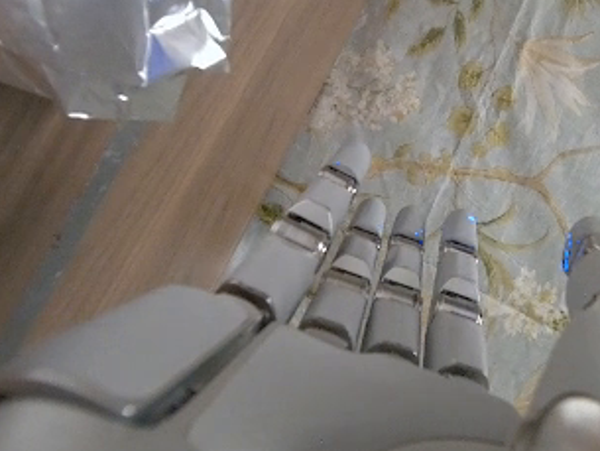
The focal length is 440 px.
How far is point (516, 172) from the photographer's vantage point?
45.5 centimetres

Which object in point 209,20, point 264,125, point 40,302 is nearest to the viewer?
point 209,20

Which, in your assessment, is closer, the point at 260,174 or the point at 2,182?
the point at 2,182

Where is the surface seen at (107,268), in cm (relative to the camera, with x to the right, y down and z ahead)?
(-10.8, 2.5, 30.5)

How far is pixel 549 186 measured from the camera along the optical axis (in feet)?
1.46

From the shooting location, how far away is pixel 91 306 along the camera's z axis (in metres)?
0.31

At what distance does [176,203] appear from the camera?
0.34 metres

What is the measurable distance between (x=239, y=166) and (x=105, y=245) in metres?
0.15

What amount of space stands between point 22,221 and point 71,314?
8.2 cm

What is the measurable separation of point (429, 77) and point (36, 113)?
394 millimetres

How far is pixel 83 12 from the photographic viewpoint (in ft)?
0.47

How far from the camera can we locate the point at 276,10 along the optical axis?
13.66 inches

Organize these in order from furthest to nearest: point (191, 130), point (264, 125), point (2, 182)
point (264, 125)
point (191, 130)
point (2, 182)

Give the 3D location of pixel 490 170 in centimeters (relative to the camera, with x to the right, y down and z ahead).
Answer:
(21.5, -6.0, 46.3)

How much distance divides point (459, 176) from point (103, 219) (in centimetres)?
34.5

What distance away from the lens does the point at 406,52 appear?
0.50 metres

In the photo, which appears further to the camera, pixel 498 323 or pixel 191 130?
pixel 498 323

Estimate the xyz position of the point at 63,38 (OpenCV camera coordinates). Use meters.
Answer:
(-0.060, -0.046, 0.145)

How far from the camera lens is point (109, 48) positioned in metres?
0.15

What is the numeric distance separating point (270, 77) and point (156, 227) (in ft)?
0.47

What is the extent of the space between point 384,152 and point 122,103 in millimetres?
370

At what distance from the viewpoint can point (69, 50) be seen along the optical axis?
0.481 feet

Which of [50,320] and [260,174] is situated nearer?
[50,320]
